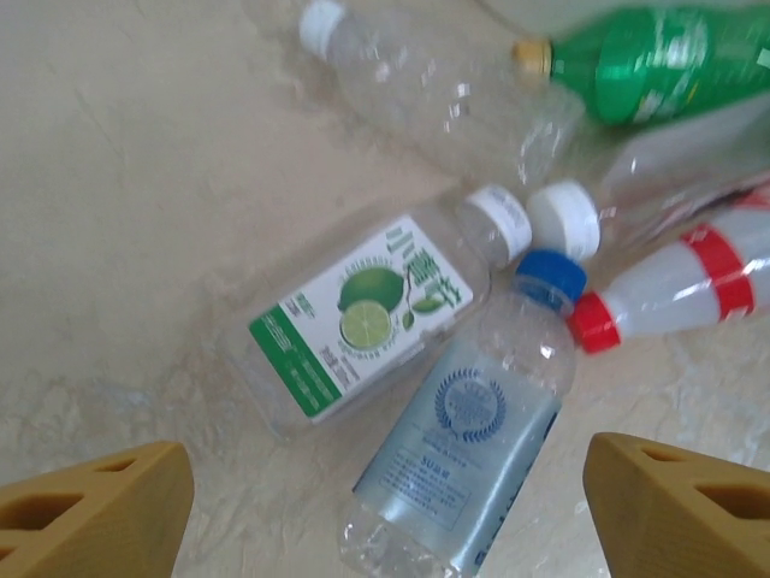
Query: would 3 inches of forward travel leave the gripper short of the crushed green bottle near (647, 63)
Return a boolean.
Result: True
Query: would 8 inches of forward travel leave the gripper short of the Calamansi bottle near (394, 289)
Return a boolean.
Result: False
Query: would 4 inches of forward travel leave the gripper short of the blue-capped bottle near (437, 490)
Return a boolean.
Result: False
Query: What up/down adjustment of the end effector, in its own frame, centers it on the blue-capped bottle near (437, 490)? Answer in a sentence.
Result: The TCP, moving up or down in the tool frame to center on the blue-capped bottle near (437, 490), needs to go 3.1 inches down.
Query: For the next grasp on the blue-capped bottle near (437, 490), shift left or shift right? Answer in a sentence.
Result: In this image, the blue-capped bottle near (437, 490) sits on the gripper's right.
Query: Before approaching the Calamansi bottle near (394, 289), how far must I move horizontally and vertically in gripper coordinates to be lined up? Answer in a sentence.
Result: To center the Calamansi bottle near (394, 289) on the tool axis, the gripper moves 0.2 inches right and 1.0 inches down.
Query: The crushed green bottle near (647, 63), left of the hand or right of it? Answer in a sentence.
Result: Relative to my fingers, the crushed green bottle near (647, 63) is on my right.
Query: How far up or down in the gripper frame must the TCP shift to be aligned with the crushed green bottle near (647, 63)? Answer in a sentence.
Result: The vertical component of the crushed green bottle near (647, 63)'s offset from the gripper axis, in the wrist image, is 2.8 inches up.
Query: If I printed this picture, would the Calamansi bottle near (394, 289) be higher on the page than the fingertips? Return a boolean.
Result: True.
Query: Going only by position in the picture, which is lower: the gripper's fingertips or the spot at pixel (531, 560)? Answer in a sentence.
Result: The spot at pixel (531, 560) is lower in the picture.
